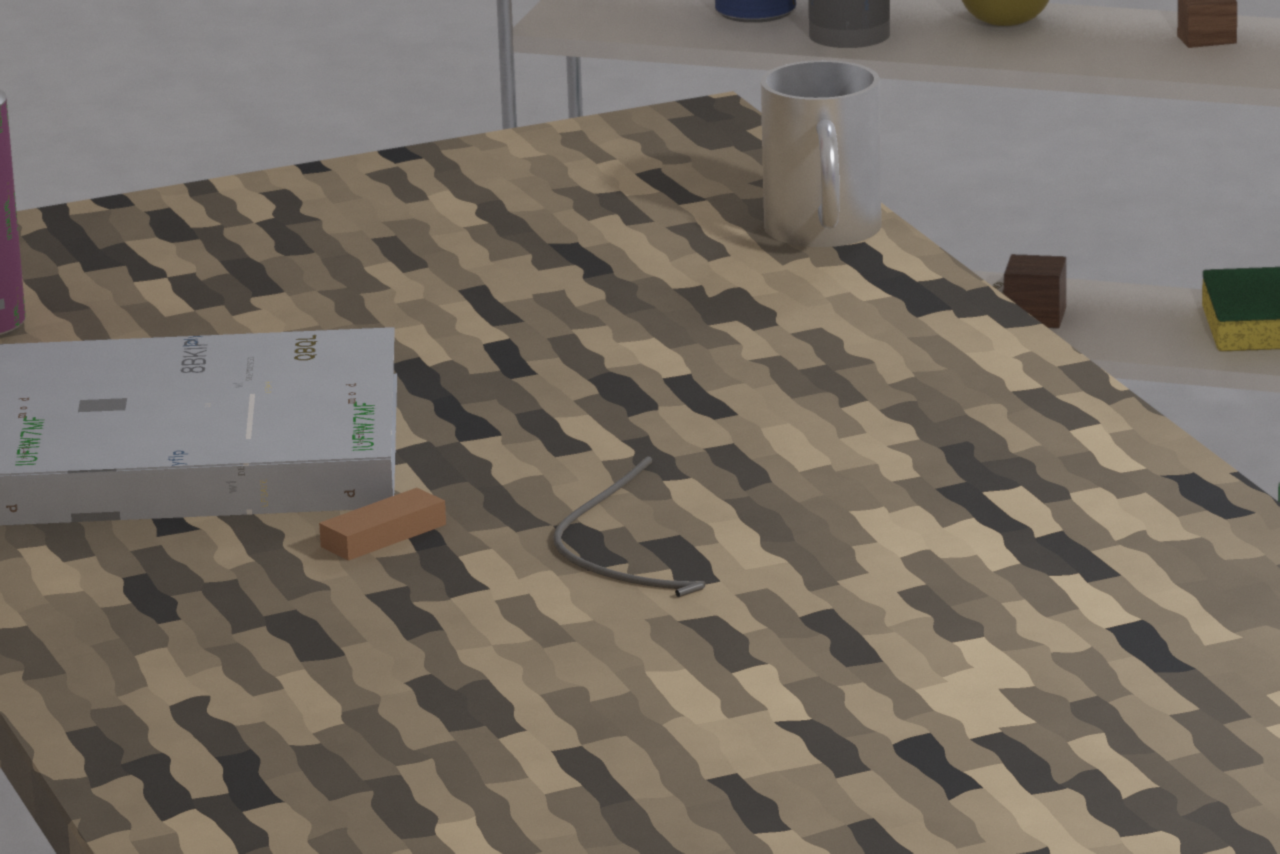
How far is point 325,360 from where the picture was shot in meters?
2.56

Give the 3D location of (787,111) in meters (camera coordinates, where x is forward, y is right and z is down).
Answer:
(2.738, 0.081, -0.173)

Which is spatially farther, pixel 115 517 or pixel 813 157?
pixel 813 157

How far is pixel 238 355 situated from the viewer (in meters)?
2.57

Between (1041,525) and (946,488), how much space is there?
2.52 inches

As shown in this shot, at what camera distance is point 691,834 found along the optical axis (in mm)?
2133

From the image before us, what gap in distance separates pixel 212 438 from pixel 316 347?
0.405 ft

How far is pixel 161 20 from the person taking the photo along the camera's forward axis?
5.63m

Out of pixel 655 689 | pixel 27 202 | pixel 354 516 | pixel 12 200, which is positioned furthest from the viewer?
pixel 27 202

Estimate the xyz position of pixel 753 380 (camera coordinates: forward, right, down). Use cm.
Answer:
(259.1, 5.9, -2.4)

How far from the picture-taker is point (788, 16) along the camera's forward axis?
13.256 ft

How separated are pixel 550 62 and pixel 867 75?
2.70 m

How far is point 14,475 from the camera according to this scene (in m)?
2.44

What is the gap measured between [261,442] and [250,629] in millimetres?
160

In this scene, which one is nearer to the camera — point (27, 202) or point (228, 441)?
point (228, 441)

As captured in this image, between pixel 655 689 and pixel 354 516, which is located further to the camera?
pixel 354 516

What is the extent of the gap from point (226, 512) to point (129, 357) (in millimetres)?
156

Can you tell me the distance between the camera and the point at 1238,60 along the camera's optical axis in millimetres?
3906

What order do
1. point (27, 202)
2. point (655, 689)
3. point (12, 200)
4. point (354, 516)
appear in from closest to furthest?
point (655, 689) < point (354, 516) < point (12, 200) < point (27, 202)

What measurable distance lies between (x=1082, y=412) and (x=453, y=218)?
44.9 cm

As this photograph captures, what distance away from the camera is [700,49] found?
13.040 feet

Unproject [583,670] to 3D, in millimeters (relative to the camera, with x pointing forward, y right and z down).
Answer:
(2283, -26, 111)

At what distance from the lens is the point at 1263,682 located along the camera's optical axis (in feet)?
7.38
